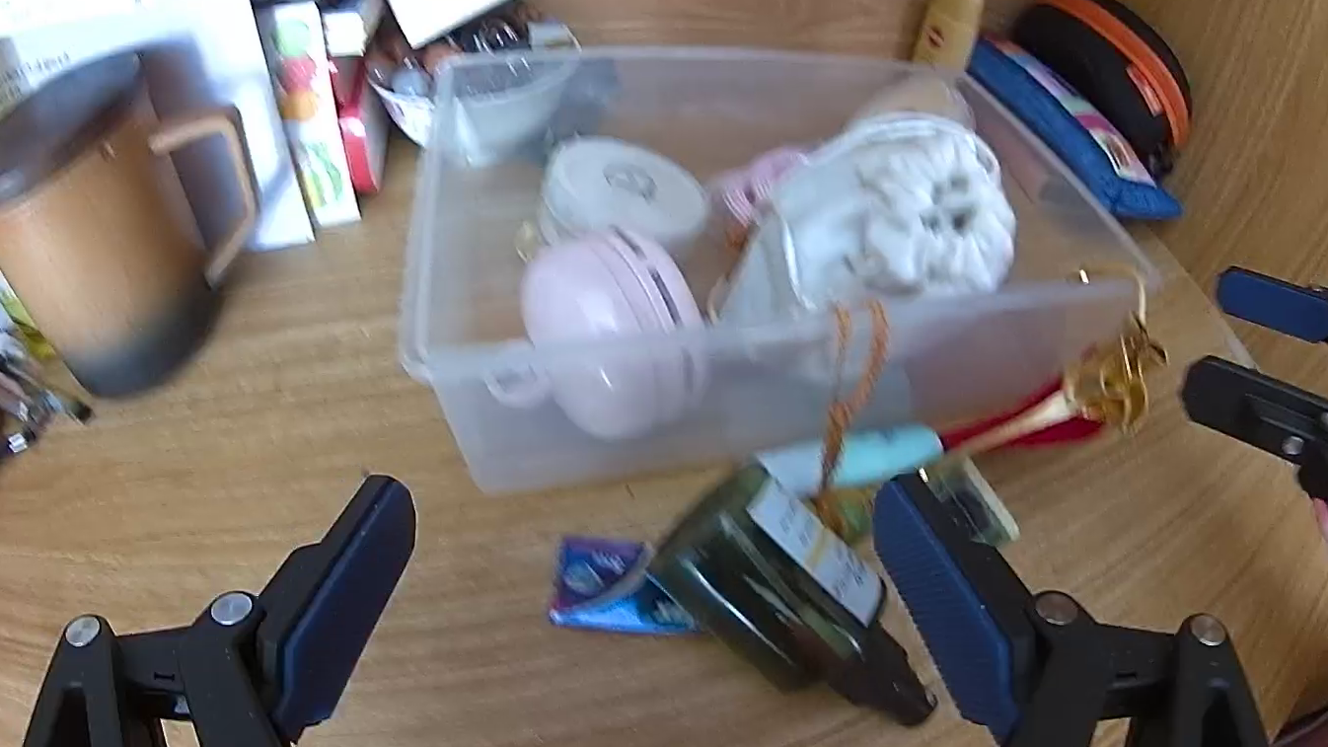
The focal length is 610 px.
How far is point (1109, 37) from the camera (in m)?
0.287
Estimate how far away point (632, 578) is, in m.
0.160
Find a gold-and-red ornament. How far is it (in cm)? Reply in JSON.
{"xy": [1110, 377], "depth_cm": 13.5}
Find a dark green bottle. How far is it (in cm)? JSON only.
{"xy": [774, 585], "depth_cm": 12.7}
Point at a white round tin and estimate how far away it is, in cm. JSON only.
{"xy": [621, 186], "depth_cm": 22.5}
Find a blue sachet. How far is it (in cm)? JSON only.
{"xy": [597, 579], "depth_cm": 15.9}
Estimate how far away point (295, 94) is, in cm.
20.9
